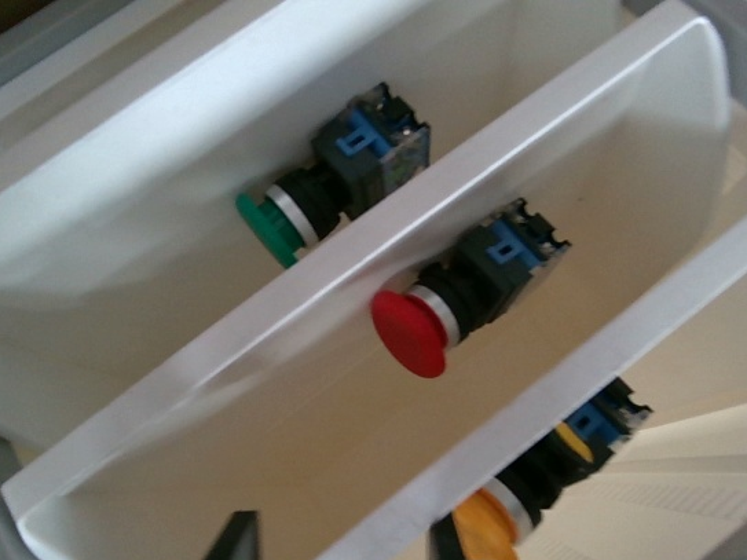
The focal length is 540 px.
Which side of the image, right or left, is nearer to the drawer at <706, 399>? Return JSON. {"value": "right"}
Is the orange button at <511, 512> neither left of the centre nor in the exact middle of the photo? Return JSON. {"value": "yes"}
If this photo were mirrored horizontally, would the red button at <410, 332> appear to the right or left of the green button at <274, 227>? Return JSON. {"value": "left"}
